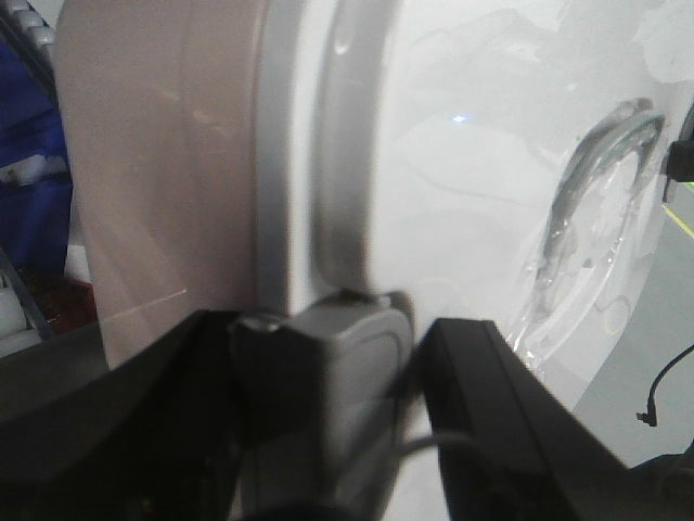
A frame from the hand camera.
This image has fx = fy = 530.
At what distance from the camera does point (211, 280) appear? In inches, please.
4.1 inches from the camera.
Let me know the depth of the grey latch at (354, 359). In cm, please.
Somewhere near 9.2 centimeters.
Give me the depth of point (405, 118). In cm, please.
Looks like 8.8 centimeters.
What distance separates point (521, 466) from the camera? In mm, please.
The depth is 67 millimeters.
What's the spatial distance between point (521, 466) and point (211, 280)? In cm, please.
About 6.3 centimeters, straight-line.
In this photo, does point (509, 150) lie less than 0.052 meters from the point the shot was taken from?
No.
